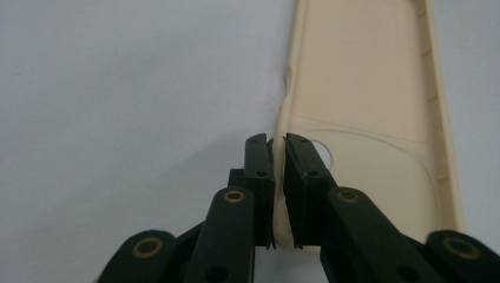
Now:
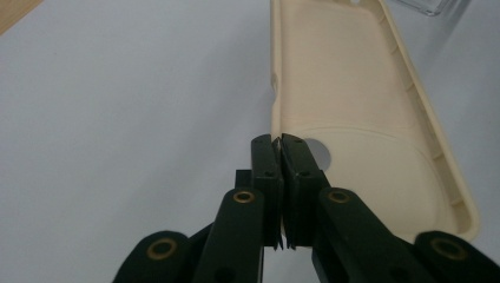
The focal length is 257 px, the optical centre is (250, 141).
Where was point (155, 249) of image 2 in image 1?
on the gripper
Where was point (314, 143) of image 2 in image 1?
moved
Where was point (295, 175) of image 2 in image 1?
on the gripper
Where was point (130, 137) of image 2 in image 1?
out of view
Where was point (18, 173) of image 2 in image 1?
out of view
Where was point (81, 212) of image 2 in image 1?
[20, 17]
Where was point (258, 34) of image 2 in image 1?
out of view
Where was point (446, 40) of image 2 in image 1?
out of view
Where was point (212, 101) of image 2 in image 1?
out of view
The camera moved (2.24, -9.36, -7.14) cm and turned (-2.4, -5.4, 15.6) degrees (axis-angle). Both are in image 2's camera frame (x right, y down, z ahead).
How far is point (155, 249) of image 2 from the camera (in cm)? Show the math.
Same point in image 1: it moves with the camera, so can't triangulate
Depth by eye ≈ 5.6 cm
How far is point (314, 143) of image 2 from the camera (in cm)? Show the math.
Same point in image 1: it moved, so can't triangulate
Depth by eye ≈ 10.7 cm
